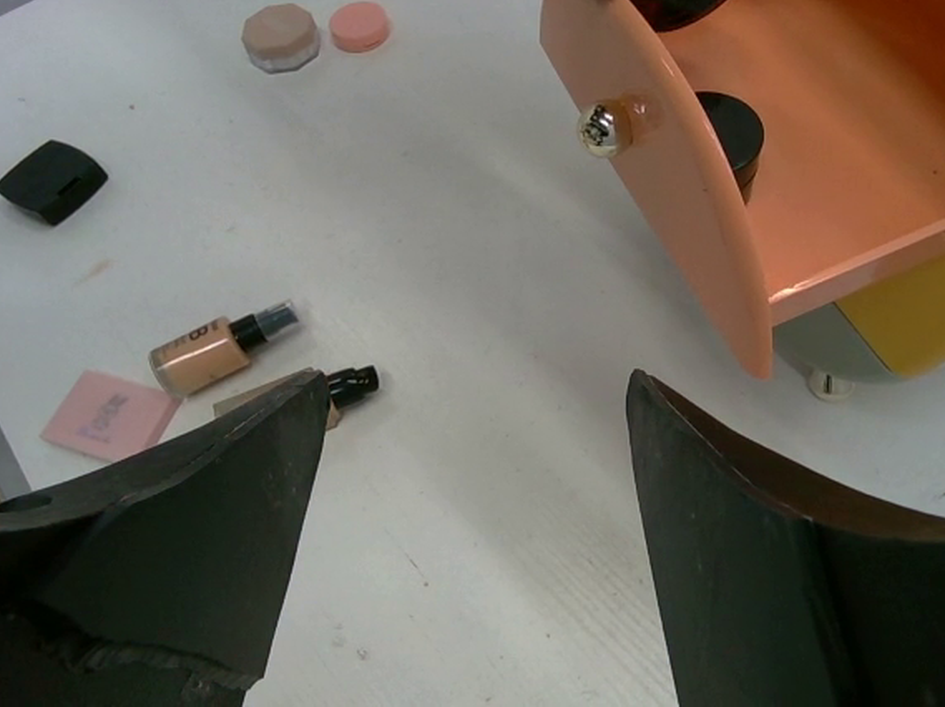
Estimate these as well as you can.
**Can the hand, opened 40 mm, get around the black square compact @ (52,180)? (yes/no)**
no

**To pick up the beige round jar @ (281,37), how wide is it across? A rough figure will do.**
68 mm

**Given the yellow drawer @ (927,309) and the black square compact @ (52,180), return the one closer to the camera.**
the yellow drawer

